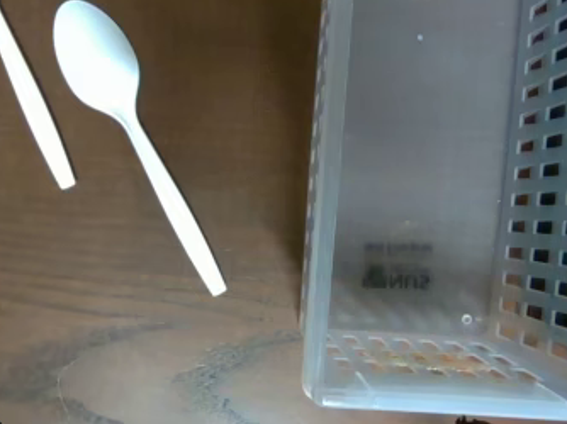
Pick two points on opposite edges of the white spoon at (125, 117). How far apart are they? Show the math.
Real span ≈ 16.7 cm
Edges: (68, 2), (214, 293)
Span in the image = sqrt((214 - 68)^2 + (293 - 2)^2) = 326 px
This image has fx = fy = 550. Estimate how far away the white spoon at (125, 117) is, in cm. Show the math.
Depth = focal length * real span / span in the image = 550 * 16.7 / 326 = 28.2 cm
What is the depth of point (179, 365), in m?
0.294
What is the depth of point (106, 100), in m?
0.282
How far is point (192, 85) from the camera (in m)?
0.284
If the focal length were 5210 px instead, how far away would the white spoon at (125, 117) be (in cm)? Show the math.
Depth = focal length * real span / span in the image = 5210 * 16.7 / 326 = 266.9 cm
